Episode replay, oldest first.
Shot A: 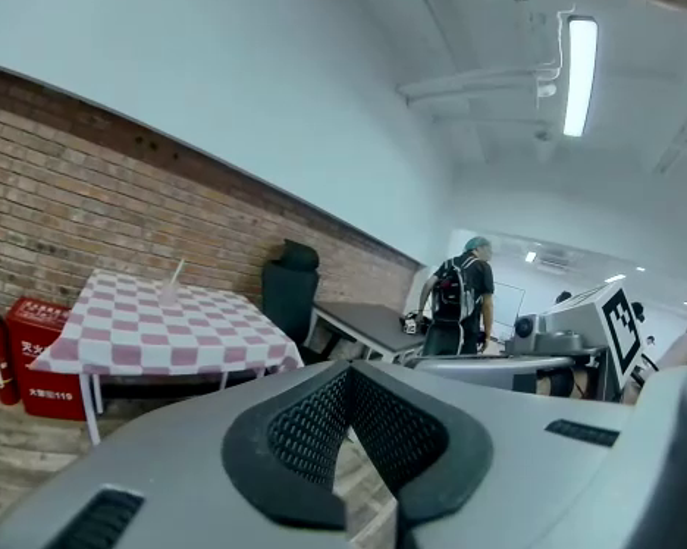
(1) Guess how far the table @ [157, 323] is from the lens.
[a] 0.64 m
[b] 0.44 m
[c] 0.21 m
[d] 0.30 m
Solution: a
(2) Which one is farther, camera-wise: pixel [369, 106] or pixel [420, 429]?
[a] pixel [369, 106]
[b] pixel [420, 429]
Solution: a
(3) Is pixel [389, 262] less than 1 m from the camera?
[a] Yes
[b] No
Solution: b
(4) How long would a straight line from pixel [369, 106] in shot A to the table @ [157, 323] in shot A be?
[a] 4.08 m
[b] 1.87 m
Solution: b
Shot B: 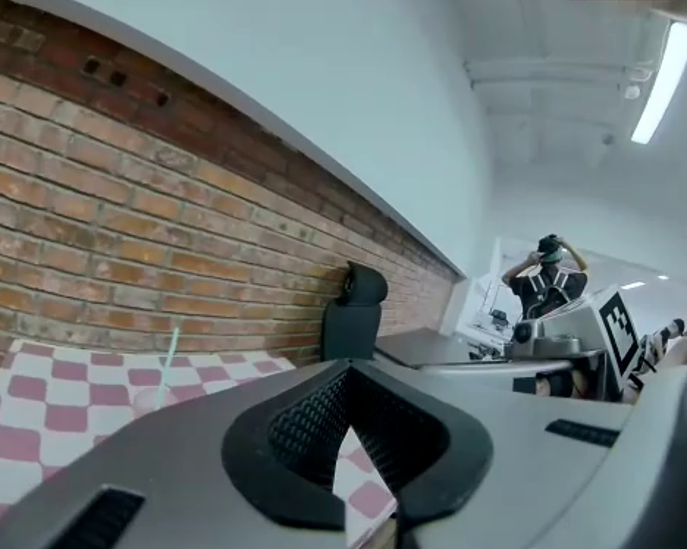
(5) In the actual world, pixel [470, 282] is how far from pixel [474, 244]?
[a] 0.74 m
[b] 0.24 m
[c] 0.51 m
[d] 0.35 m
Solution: c
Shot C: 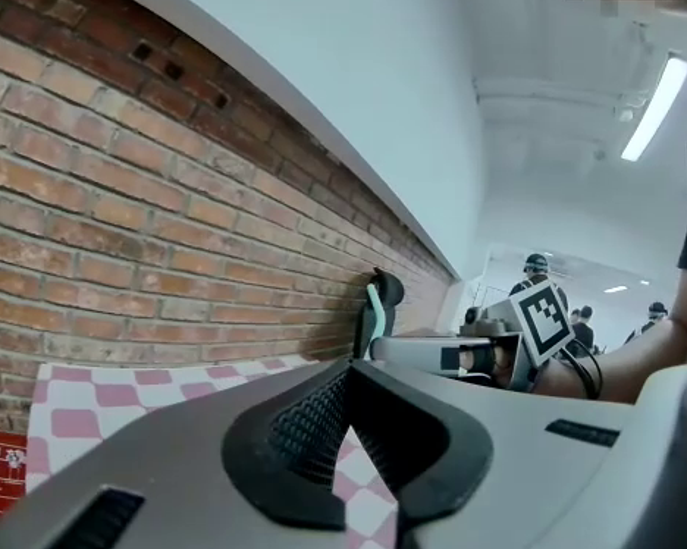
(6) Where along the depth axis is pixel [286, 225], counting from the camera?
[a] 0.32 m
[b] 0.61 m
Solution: b
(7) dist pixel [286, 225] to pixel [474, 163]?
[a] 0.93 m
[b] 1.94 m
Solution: b
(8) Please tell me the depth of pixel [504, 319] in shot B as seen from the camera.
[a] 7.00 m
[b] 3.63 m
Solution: b
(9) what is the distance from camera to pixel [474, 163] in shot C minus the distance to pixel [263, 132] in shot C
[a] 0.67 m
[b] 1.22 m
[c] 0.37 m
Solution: b
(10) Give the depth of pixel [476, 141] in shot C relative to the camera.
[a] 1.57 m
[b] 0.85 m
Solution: a
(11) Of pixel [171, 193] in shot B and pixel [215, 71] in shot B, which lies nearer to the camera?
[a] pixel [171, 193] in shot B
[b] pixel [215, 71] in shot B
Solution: b
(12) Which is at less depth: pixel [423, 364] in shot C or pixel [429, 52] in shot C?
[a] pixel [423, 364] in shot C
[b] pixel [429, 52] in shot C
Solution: a
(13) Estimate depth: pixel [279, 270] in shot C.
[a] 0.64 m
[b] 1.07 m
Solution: a
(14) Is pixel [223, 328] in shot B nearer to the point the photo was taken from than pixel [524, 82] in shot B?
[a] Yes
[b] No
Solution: a
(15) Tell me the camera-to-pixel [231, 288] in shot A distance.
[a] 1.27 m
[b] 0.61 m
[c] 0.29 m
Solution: a
